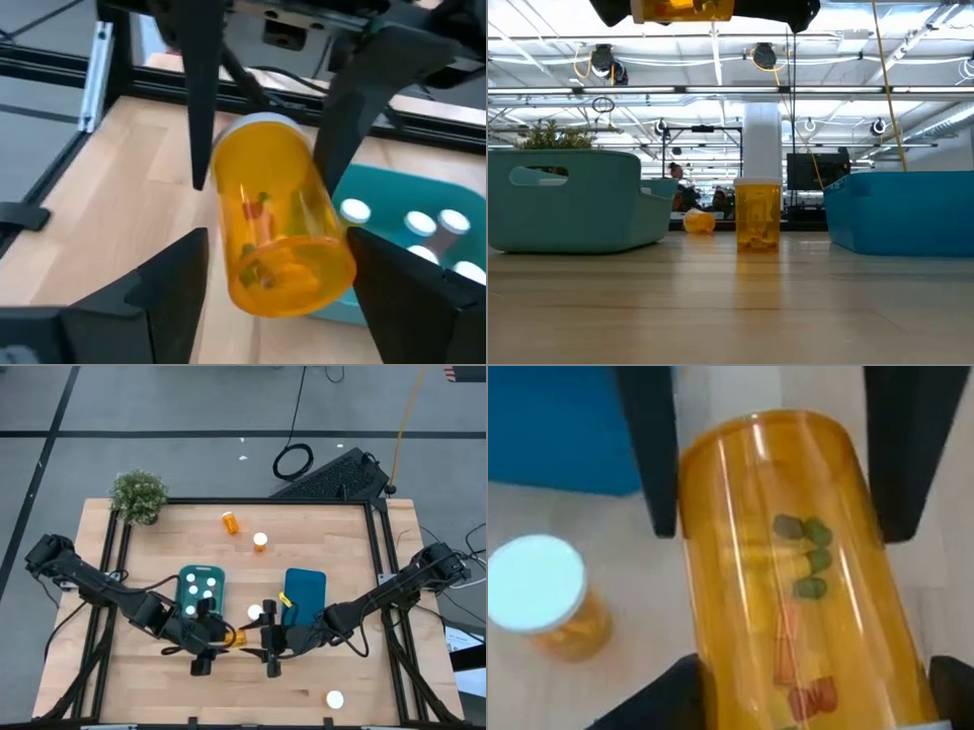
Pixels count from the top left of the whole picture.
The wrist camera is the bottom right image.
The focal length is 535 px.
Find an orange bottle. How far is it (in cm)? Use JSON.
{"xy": [805, 618], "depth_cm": 8.7}
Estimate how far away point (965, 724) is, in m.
0.090
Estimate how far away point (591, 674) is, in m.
0.280
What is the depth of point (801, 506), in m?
0.096
